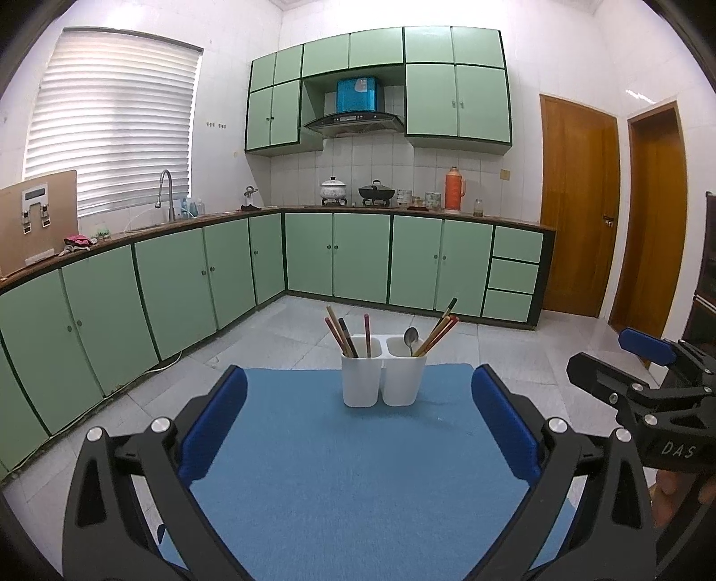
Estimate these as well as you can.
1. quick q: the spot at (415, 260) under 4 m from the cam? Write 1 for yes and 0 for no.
1
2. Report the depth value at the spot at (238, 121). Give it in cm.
203.6 cm
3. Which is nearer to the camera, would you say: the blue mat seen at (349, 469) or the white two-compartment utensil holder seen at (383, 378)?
The blue mat
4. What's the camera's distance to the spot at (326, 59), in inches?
66.3 in
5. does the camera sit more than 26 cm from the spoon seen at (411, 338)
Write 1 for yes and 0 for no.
1
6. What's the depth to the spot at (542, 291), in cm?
168.3 cm
